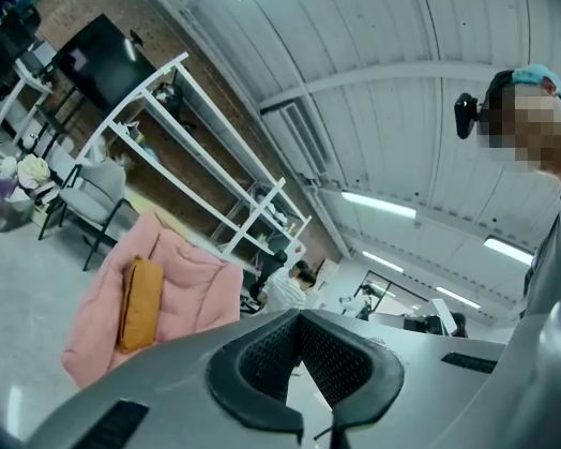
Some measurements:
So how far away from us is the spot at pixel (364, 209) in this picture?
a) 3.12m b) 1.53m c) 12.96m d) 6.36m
a
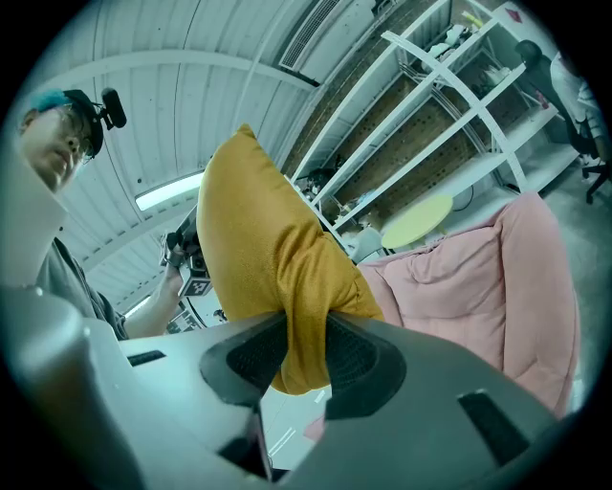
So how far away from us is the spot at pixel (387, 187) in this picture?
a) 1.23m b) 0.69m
a
